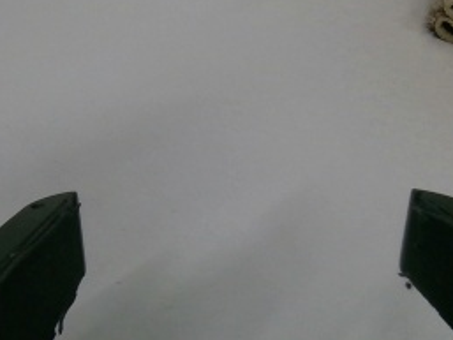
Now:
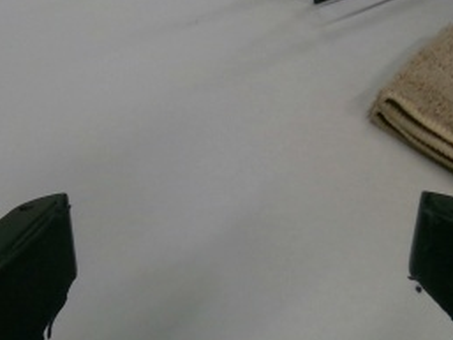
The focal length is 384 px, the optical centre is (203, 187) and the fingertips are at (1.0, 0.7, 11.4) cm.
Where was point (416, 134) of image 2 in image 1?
out of view
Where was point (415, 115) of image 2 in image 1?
out of view
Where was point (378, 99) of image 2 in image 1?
[441, 6]
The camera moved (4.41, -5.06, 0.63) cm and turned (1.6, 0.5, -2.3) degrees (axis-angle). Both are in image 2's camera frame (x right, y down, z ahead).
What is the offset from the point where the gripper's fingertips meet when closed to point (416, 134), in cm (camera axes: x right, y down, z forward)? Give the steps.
Same point in image 1: out of view, so can't triangulate
Estimated depth: about 21.4 cm
Right of the camera = (x - centre x) * depth / focal length = (416 - 203) * 21.4 / 384 = 11.9 cm
Down from the camera = (y - centre y) * depth / focal length = (134 - 187) * 21.4 / 384 = -3.0 cm
Offset = (right, down, depth) - fingertips = (11.9, -3.0, 21.4) - (1.0, 0.7, 11.4) = (10.9, -3.7, 10.0) cm
Between the fingers? no
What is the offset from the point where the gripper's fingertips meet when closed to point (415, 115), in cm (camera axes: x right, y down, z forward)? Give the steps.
Same point in image 1: out of view, so can't triangulate
Estimated depth: about 21.4 cm
Right of the camera = (x - centre x) * depth / focal length = (415 - 203) * 21.4 / 384 = 11.8 cm
Down from the camera = (y - centre y) * depth / focal length = (115 - 187) * 21.4 / 384 = -4.0 cm
Offset = (right, down, depth) - fingertips = (11.8, -4.0, 21.4) - (1.0, 0.7, 11.4) = (10.8, -4.7, 10.0) cm
Between the fingers? no
